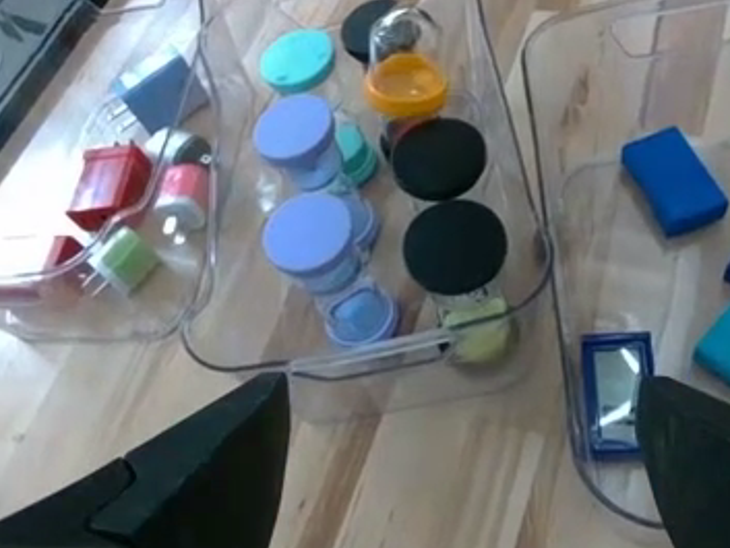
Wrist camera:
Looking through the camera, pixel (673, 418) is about 88 millimeters away.
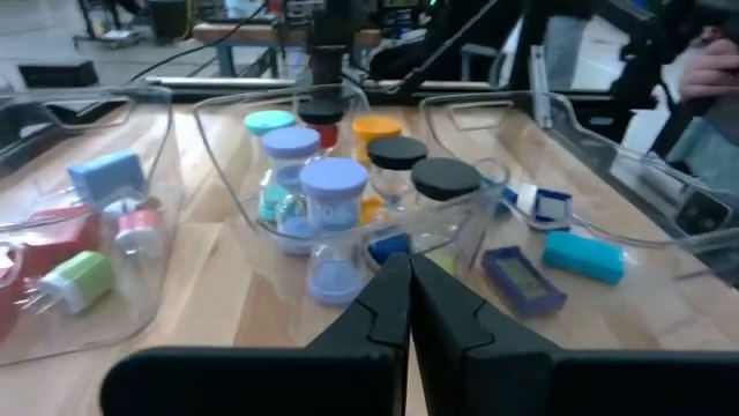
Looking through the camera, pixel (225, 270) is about 318 millimeters away.
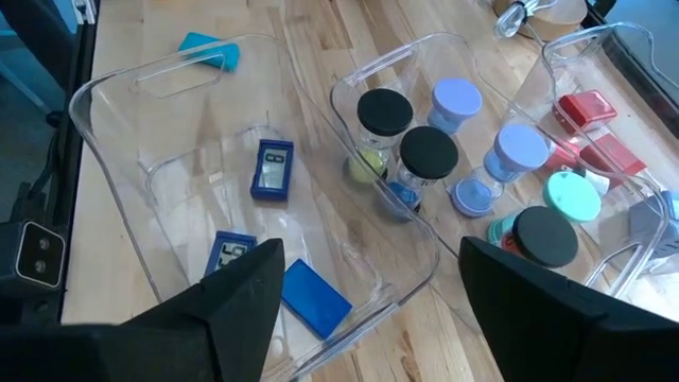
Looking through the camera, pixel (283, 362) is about 273 millimeters away.
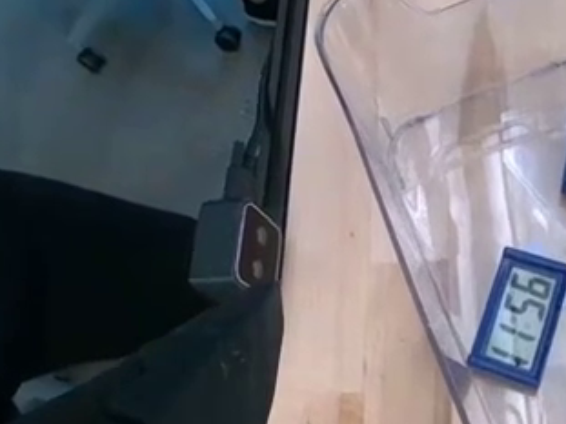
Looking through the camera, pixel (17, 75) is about 1836 millimeters away.
